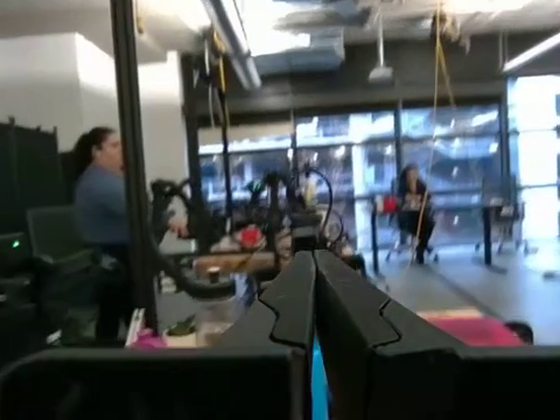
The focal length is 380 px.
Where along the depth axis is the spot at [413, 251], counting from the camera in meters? 4.51 metres
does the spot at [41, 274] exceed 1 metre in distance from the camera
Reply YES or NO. NO
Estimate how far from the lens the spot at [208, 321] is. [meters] 0.59 metres
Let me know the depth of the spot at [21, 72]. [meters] 3.26 metres
